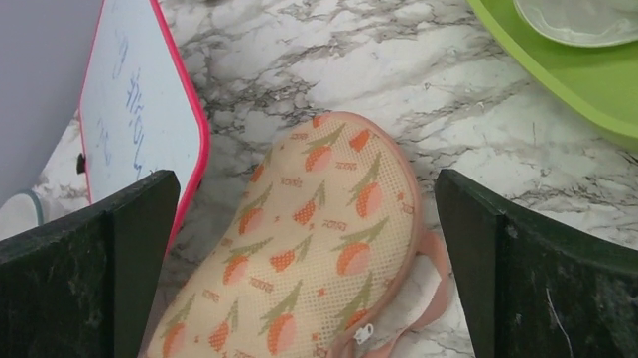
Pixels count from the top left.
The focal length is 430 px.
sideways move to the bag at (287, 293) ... 0.02 m to the left
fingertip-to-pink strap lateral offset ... 0.10 m to the right
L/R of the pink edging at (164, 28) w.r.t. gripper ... left
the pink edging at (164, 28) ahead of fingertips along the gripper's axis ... 0.23 m
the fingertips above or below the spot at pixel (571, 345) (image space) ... above
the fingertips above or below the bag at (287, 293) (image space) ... above
